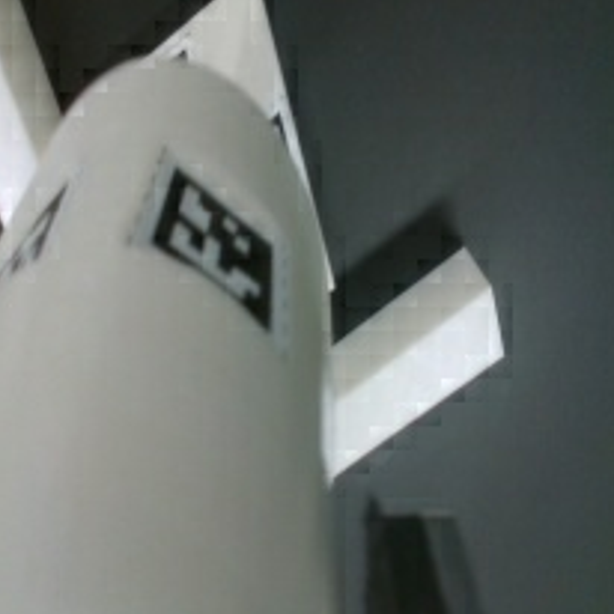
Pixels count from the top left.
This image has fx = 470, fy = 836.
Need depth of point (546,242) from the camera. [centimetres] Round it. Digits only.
24
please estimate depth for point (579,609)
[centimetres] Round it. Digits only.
29
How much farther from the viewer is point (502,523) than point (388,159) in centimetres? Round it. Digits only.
5
